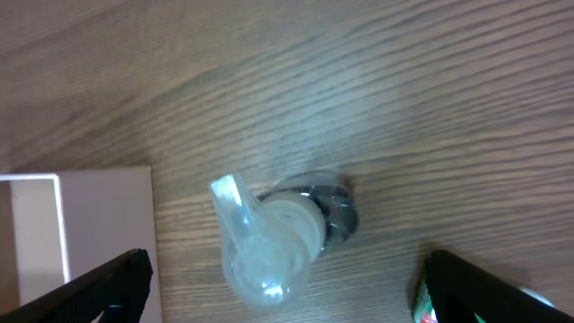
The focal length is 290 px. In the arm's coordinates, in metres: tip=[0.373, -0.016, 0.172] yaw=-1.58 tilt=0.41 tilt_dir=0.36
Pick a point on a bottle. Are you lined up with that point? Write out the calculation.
Bottle: at (283, 227)
Spot straight below the gripper: (292, 245)
Gap right in the picture ≈ -0.004 m
Gap up in the picture ≈ 0.006 m
Picture right, in the arm's axes = (cos(yaw), sin(yaw)) = (cos(-1.58), sin(-1.58)) = (-0.009, -1.000)
Picture up, in the arm's axes = (-sin(yaw), cos(yaw)) = (1.000, -0.009)
Move = gap right × picture right + gap up × picture up = -0.004 × (-0.009, -1.000) + 0.006 × (1.000, -0.009) = (0.006, 0.004) m
Target = tip + move = (0.373, -0.016) + (0.006, 0.004) = (0.379, -0.012) m
Length of the move = √(0.006² + 0.004²) = 0.007 m
Lined up (within 0.02 m)? 0.007 < 0.02, so yes
